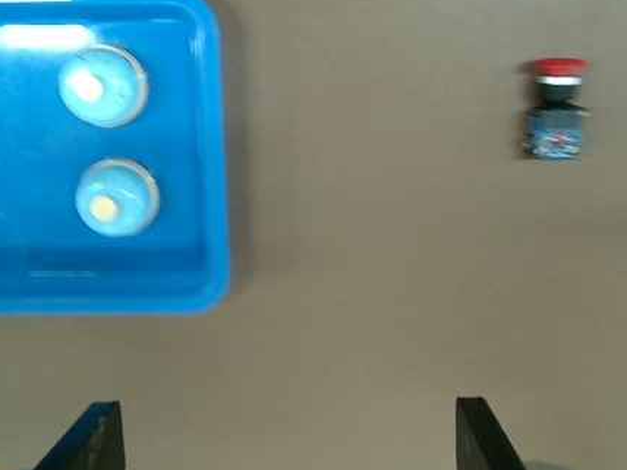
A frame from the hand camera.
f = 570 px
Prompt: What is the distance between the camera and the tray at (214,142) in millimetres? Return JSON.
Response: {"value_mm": 443}

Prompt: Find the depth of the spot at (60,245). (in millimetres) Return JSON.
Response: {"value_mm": 503}

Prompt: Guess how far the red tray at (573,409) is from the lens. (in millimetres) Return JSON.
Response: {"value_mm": null}

